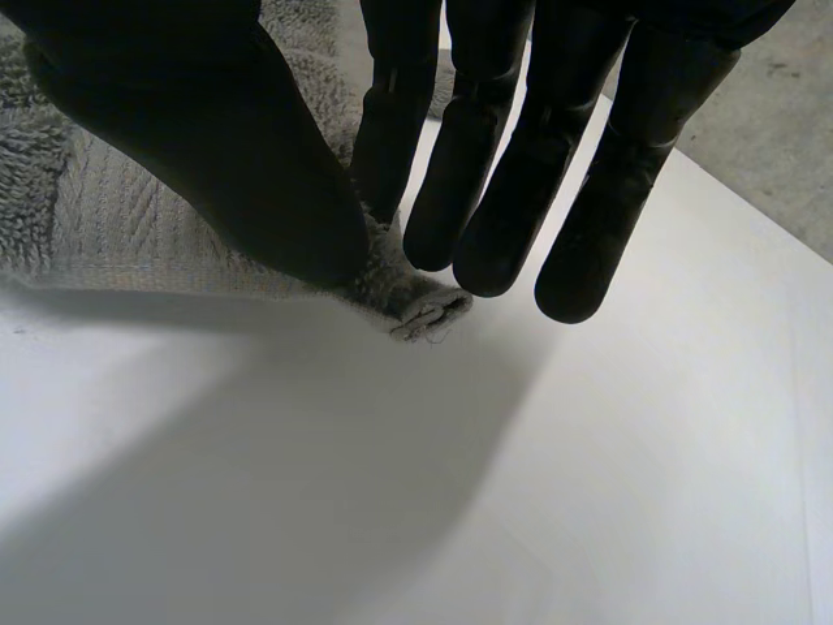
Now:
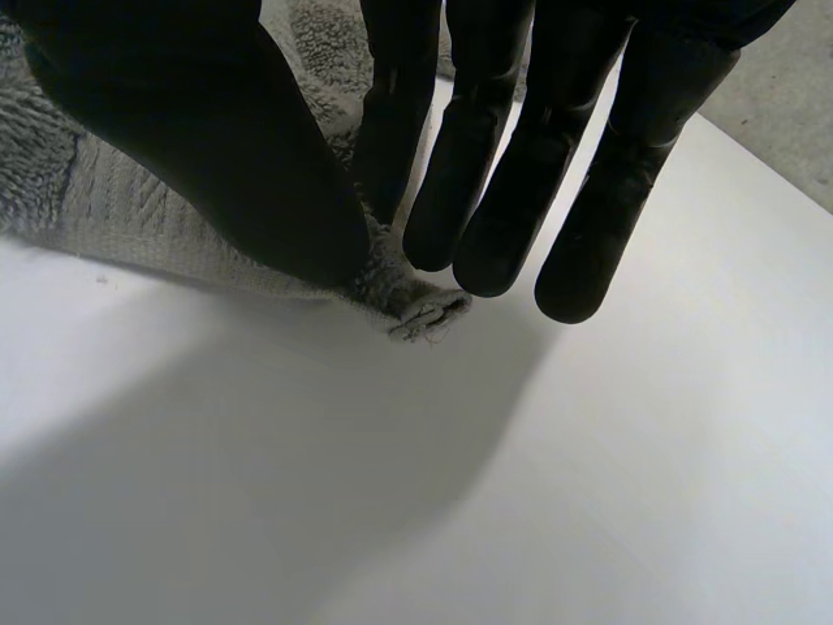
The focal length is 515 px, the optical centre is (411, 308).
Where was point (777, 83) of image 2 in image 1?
[721, 101]
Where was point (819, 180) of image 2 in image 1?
[764, 191]
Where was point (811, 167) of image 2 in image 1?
[756, 179]
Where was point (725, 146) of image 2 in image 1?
[675, 160]
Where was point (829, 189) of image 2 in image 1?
[774, 200]
